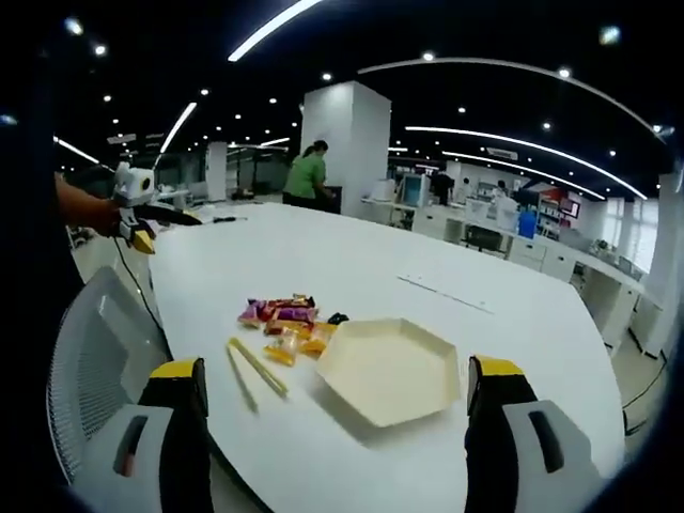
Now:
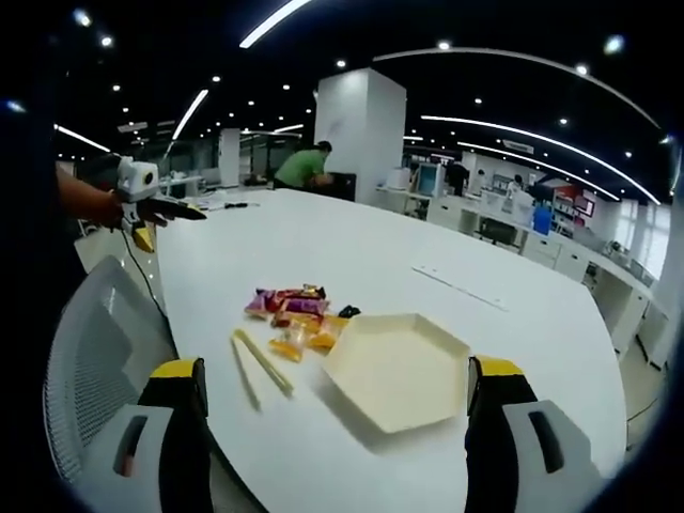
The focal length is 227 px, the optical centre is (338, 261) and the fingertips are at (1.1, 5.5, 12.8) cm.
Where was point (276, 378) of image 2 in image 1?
[271, 382]
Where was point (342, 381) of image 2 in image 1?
[335, 382]
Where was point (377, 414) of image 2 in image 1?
[370, 411]
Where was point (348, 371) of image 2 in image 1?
[340, 373]
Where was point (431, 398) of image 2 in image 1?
[421, 394]
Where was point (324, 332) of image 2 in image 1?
[315, 338]
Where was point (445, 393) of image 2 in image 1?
[434, 390]
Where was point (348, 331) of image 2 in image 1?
[338, 336]
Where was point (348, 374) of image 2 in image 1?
[340, 376]
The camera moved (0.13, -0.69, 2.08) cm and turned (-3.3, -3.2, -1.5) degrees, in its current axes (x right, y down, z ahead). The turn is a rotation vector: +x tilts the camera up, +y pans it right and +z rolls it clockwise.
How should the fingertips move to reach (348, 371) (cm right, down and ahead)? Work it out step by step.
In image 1: (340, 373)
Lens distortion: small
With the camera's turn undone = (340, 373) rotated by (3.3, 3.2, 1.5) degrees = (350, 358)
Parallax in y = 358 - 371 = -13 px
Pixels from centre = 358 - 261 = 97 px
Depth = (focal length · move down - pixels from centre · move ahead) / parallax = (227 · (-0.69) - 97 · 2.08) / (-13) = (-156.63 - 201.76) / (-13) = -358.39 / (-13) = 27.6 cm
Right of the camera ≈ 1.4 cm
Down from the camera ≈ 14.6 cm
Offset = (right, down, depth) - fingertips = (1.4, 14.6, 27.6) - (1.1, 5.5, 12.8) = (0.3, 9.1, 14.8) cm
Is that point where the fingertips would close? no
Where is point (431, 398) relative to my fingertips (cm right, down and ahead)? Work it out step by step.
In image 1: (421, 394)
Lens distortion: too large to triangulate
Estimated depth ≈ 23.7 cm
Right of the camera ≈ 12.1 cm
Down from the camera ≈ 17.7 cm
Offset = (right, down, depth) - fingertips = (12.1, 17.7, 23.7) - (1.1, 5.5, 12.8) = (11.0, 12.2, 10.9) cm
Is that point where the fingertips would close? no
